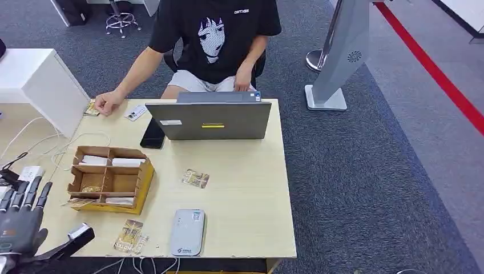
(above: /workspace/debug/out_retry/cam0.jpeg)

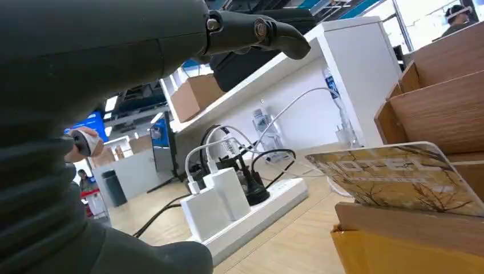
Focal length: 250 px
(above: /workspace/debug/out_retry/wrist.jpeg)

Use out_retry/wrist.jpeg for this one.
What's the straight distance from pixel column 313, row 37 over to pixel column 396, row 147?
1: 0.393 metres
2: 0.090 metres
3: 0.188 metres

1

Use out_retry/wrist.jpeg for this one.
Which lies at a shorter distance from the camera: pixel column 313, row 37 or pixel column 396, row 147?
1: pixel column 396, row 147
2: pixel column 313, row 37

1

